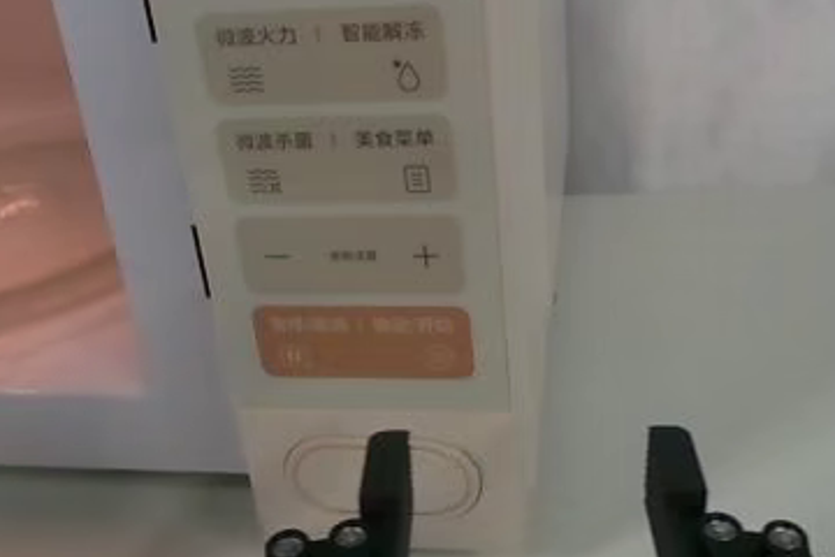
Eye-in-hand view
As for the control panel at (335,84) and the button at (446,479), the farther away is the button.
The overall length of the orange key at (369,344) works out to 0.059 metres.
